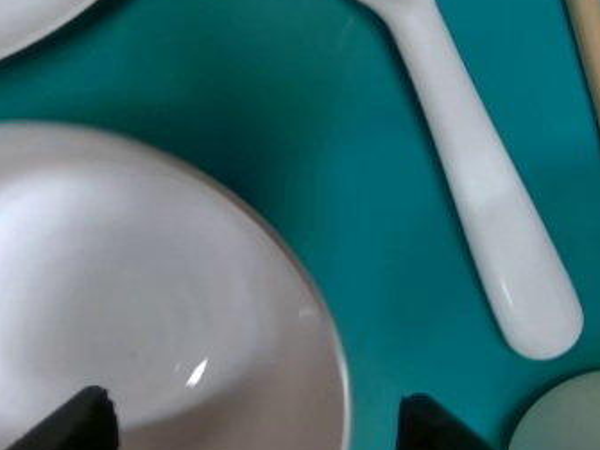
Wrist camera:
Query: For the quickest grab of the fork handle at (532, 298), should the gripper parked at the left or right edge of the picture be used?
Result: right
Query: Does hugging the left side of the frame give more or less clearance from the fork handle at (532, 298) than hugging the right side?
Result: more
